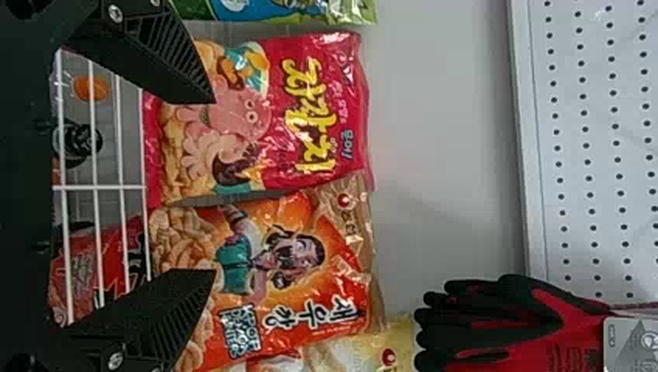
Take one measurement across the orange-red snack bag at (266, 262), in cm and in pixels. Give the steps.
Real span ≈ 15.0 cm
Opposite edges: (256, 201), (282, 351)
Span in the image = √((282 − 256)² + (351 − 201)²) = 152 px
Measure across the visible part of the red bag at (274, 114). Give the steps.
Real span ≈ 21.9 cm
Opposite edges: (145, 126), (366, 106)
Span in the image = √((366 − 145)² + (126 − 106)²) = 222 px
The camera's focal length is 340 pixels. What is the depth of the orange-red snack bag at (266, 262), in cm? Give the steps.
Depth = focal length × real span ÷ span in the image = 340 × 15.0 ÷ 152 = 33.6 cm
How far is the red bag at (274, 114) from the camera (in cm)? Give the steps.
Depth = focal length × real span ÷ span in the image = 340 × 21.9 ÷ 222 = 33.5 cm
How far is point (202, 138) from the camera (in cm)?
30.1
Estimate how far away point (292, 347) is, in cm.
33.8
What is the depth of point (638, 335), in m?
0.260
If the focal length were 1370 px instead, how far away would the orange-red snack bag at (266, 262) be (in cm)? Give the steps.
Depth = focal length × real span ÷ span in the image = 1370 × 15.0 ÷ 152 = 135.2 cm
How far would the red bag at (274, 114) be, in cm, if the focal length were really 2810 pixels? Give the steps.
Depth = focal length × real span ÷ span in the image = 2810 × 21.9 ÷ 222 = 277.2 cm
